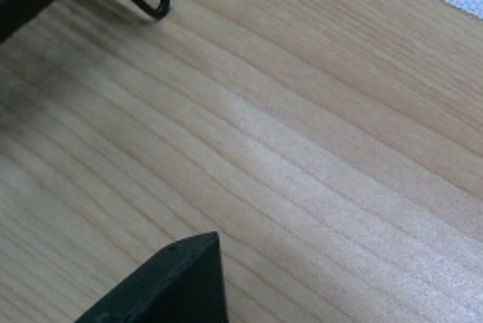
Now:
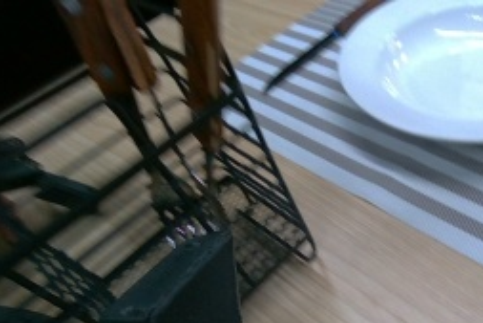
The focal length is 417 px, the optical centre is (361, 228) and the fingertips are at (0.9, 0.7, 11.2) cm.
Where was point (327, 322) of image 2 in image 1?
[190, 120]
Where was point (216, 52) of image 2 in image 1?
out of view
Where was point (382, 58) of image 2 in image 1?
out of view
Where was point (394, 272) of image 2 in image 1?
[318, 32]
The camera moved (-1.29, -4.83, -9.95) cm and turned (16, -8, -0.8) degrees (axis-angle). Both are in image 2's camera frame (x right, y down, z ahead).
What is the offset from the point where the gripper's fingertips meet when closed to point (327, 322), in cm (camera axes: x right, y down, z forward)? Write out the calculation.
Same point in image 1: (190, 120)
Lens distortion: small
Without the rotation = (190, 120) rotated by (-16, 8, 0.8) degrees = (260, 239)
Parallax in y = 239 − 322 = -83 px
Pixels from centre = 239 − 228 = 11 px
Depth = (focal length × move down − pixels from centre × move ahead) ÷ parallax = (417 × (-4.83) − 11 × (-9.95)) ÷ (-83) = (-2014.11 − (-109.45)) ÷ (-83) = -1904.66 ÷ (-83) = 22.9 cm
Right of the camera = (x − centre x) × depth ÷ focal length = (327 − 361) × 22.9 ÷ 417 = -1.9 cm
Down from the camera = (y − centre y) × depth ÷ focal length = (322 − 228) × 22.9 ÷ 417 = 5.2 cm
Offset = (right, down, depth) − fingertips = (-1.9, 5.2, 22.9) − (0.9, 0.7, 11.2) = (-2.8, 4.5, 11.7) cm
If I closed now, would that point be between the fingertips? no
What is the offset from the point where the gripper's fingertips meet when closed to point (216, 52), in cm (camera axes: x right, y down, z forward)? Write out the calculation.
Same point in image 1: out of view, so can't triangulate
Depth by eye ≈ 13.8 cm
Right of the camera = (x − centre x) × depth ÷ focal length = (216 − 361) × 13.8 ÷ 417 = -4.8 cm
Down from the camera = (y − centre y) × depth ÷ focal length = (52 − 228) × 13.8 ÷ 417 = -5.8 cm
Offset = (right, down, depth) − fingertips = (-4.8, -5.8, 13.8) − (0.9, 0.7, 11.2) = (-5.7, -6.5, 2.6) cm
If I closed now, would that point be between the fingertips? no
